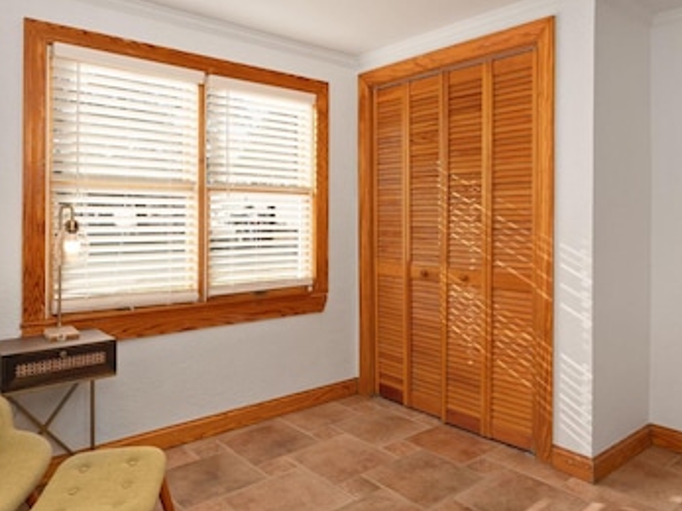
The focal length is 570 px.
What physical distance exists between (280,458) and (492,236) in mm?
1771

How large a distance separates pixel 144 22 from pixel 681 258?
11.1 ft

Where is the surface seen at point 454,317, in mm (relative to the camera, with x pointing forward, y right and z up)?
(3648, 746, -390)

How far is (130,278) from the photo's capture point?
10.8ft

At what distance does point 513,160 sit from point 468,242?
23.5 inches

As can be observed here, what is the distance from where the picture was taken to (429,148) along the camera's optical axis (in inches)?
147

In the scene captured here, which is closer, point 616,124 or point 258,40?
point 616,124

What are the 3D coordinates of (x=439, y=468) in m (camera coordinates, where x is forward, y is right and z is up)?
(3.12, 0.54, -1.14)

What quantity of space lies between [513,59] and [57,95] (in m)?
2.52

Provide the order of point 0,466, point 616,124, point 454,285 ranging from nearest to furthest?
point 0,466 → point 616,124 → point 454,285

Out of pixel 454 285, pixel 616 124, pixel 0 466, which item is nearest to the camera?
pixel 0 466

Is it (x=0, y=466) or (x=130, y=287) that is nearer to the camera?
(x=0, y=466)

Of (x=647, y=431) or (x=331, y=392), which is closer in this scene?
(x=647, y=431)

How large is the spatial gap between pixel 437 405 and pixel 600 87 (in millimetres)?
2236

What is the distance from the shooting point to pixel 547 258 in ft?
10.0

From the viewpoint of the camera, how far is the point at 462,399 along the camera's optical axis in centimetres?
363

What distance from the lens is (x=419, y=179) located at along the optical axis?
3815 mm

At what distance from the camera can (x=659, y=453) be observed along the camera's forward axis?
3.25 m

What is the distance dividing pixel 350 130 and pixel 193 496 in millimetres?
2590

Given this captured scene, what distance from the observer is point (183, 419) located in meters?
3.54

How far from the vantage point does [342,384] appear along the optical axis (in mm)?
4305

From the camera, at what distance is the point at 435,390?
383cm

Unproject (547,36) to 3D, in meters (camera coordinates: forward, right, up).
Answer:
(2.94, 1.13, 1.20)
